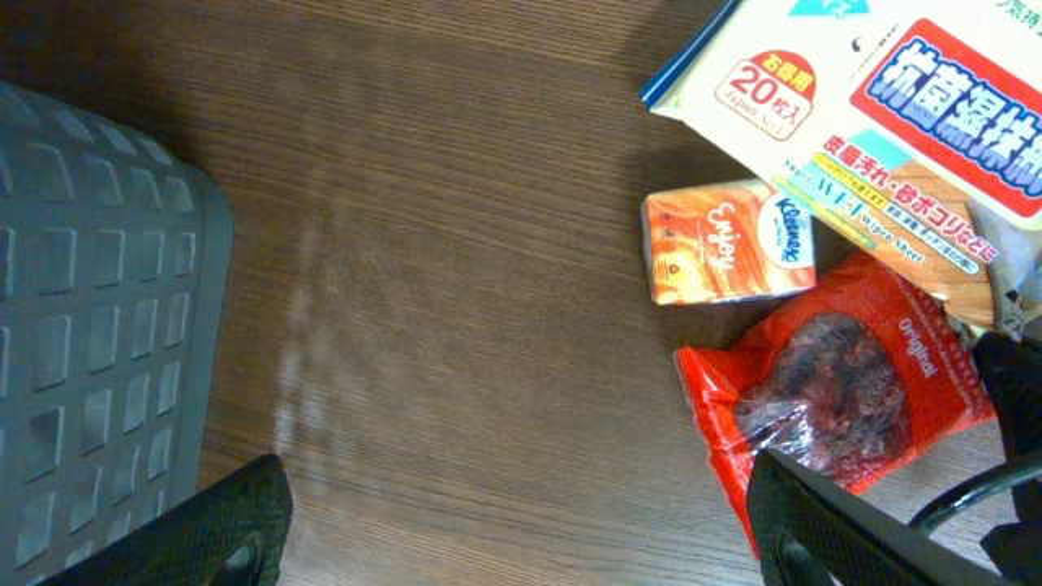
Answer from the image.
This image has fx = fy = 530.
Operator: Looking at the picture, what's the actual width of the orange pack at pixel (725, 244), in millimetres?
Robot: About 76 mm
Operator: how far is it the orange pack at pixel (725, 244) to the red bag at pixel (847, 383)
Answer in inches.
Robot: About 3.3 in
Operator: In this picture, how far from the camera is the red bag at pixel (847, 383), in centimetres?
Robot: About 24.2 cm
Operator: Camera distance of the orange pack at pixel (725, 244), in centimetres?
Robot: About 24.7 cm
